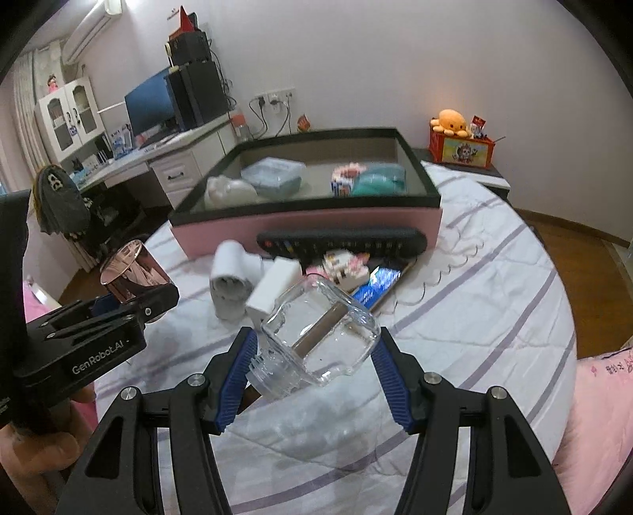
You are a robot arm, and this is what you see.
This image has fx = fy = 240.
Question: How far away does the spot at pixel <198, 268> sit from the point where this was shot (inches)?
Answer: 9.9 inches

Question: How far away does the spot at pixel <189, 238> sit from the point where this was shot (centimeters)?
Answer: 24.8 centimeters

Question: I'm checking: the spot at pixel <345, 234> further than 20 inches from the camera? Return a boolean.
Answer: false

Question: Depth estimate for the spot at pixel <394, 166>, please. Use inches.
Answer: 8.9 inches

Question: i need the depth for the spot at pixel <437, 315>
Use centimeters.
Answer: 17.0 centimeters

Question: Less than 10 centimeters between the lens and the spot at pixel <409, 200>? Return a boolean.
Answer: false

